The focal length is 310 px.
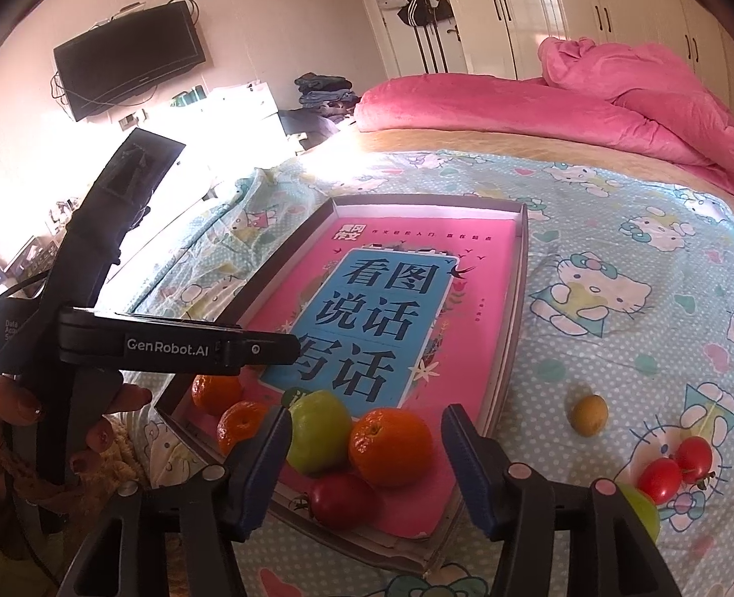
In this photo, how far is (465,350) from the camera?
198 millimetres

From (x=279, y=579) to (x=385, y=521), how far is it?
0.080 m

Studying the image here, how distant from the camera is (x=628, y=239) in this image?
247 mm

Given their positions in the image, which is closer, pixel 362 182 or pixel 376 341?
pixel 376 341

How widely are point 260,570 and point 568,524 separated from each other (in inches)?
6.97

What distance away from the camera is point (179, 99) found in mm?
1103

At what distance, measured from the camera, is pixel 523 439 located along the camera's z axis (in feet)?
0.488

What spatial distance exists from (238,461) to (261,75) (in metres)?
2.236

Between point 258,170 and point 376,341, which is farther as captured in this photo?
point 258,170

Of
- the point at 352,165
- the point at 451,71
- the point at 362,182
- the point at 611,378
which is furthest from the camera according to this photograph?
the point at 451,71

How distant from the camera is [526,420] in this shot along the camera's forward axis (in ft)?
0.513

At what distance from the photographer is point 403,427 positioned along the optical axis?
0.443 feet

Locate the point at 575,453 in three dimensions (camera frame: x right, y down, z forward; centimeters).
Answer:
(12.1, 8.5, 13.2)

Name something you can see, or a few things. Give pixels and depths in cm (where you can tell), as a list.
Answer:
- small yellow fruit (590, 414): 13.2 cm
- green apple (319, 430): 14.5 cm
- green fruit (641, 508)
- red fruit (343, 499): 12.4 cm
- TV (130, 60)

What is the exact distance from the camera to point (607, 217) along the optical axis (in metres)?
0.282

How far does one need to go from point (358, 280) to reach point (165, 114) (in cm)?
159.9

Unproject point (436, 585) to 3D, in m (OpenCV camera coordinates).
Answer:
(0.035, 0.141, 0.102)

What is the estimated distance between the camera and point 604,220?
0.917ft
